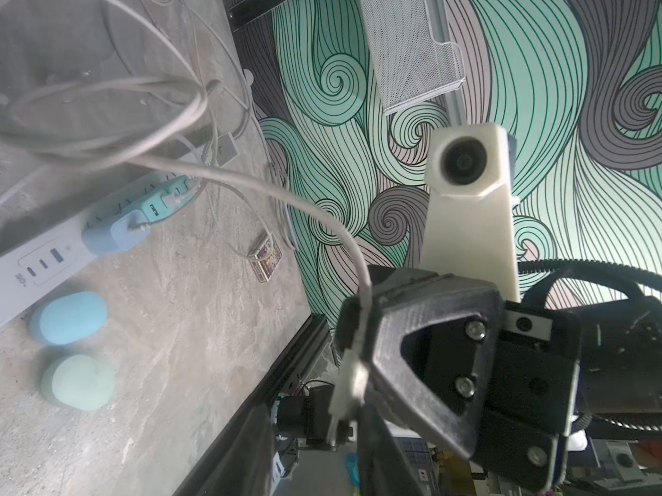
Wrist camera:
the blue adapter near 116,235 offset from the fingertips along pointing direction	20.6 centimetres
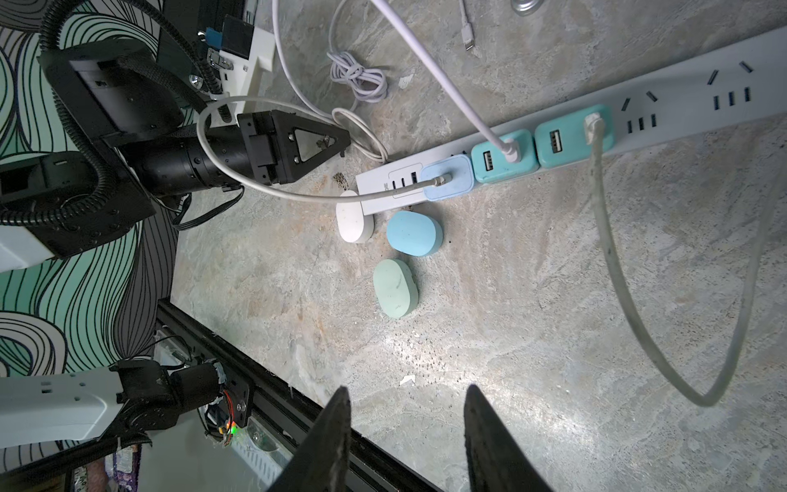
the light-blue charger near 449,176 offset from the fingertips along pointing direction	14.9 centimetres
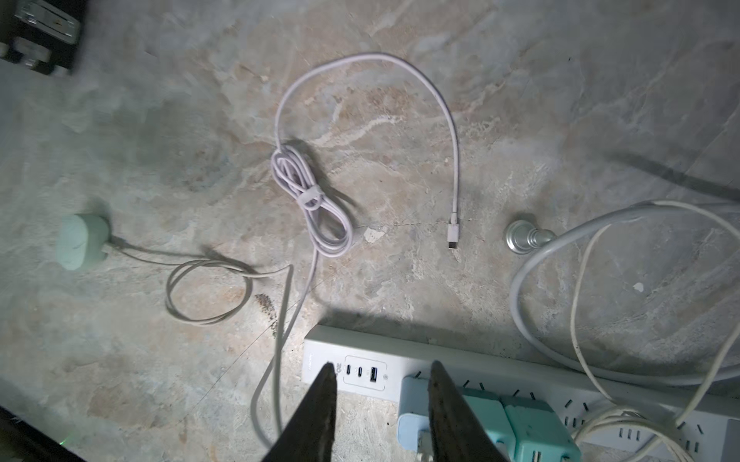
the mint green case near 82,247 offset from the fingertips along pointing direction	18.3 centimetres
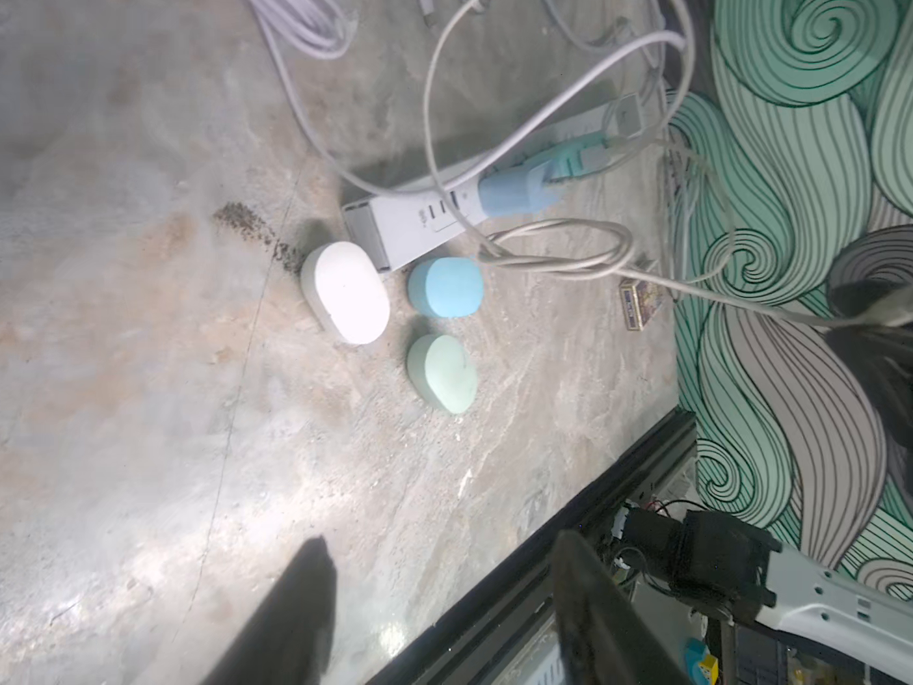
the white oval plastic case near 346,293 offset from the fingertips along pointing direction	16.3 centimetres
